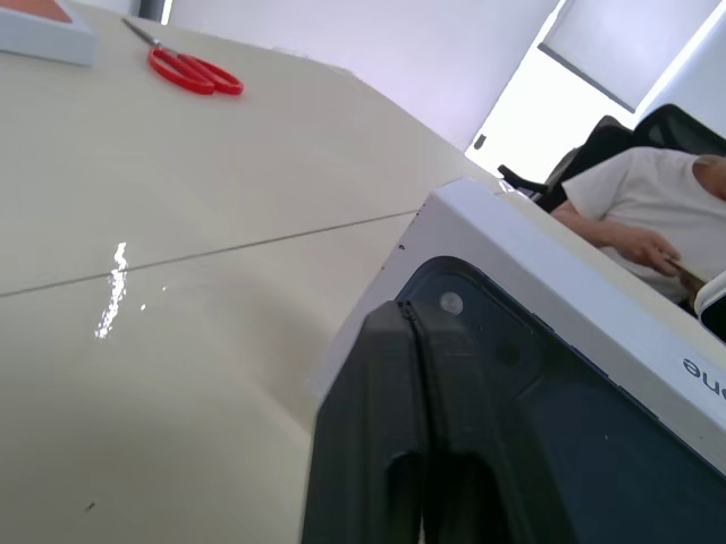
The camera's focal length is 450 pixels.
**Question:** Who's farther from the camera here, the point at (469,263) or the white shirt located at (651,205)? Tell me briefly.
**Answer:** That would be the white shirt located at (651,205).

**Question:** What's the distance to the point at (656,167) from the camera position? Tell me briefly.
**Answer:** Roughly 95.8 centimetres from the viewpoint.

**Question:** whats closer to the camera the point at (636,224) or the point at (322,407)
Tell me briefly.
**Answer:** The point at (322,407) sits closer.

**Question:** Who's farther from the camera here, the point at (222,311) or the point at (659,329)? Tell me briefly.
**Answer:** The point at (222,311), by depth.

